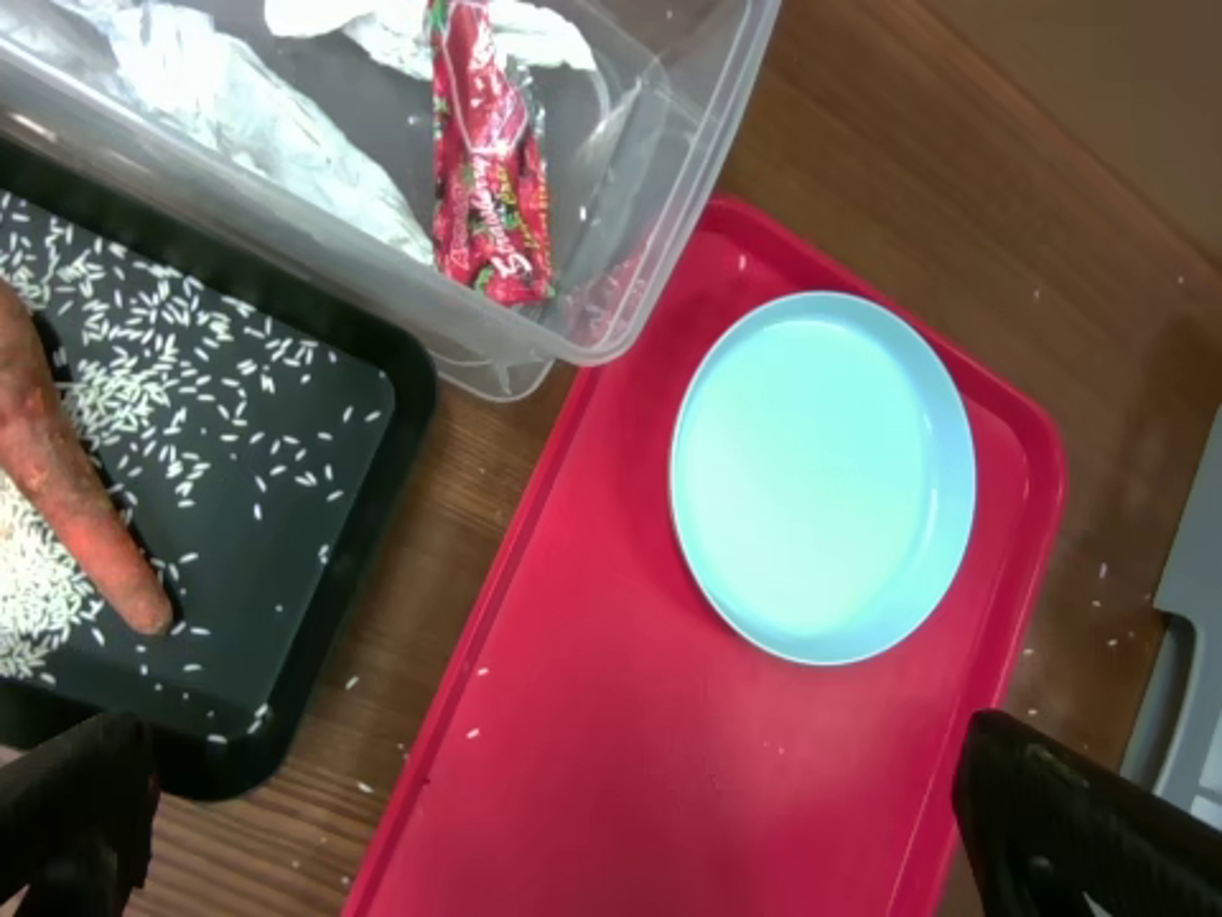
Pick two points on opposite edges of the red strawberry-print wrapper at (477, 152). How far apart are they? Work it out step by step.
Actual size ≈ 4.6 cm
Endpoints: (435, 153), (539, 152)
Size in pixels = sqrt((539 - 435)^2 + (153 - 152)^2) = 104 px
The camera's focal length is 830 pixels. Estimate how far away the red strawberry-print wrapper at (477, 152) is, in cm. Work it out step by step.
Distance = focal length * actual size / size in pixels = 830 * 4.6 / 104 = 36.7 cm
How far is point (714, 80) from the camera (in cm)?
30.8
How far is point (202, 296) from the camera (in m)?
0.33
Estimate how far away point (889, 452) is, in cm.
44.6
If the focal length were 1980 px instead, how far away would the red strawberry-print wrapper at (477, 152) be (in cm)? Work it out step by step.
Distance = focal length * actual size / size in pixels = 1980 * 4.6 / 104 = 87.6 cm
